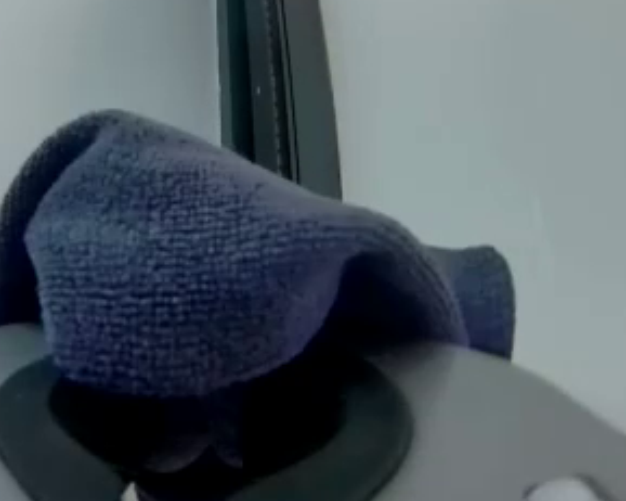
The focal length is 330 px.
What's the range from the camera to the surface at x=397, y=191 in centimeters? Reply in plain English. I'd say 29.0 centimeters.
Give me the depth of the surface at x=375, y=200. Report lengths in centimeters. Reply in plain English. I'd estimate 30.8 centimeters.
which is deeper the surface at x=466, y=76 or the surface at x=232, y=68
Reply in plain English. It would be the surface at x=232, y=68.
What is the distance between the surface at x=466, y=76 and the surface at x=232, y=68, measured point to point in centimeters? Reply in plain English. 22.0 centimeters or so.
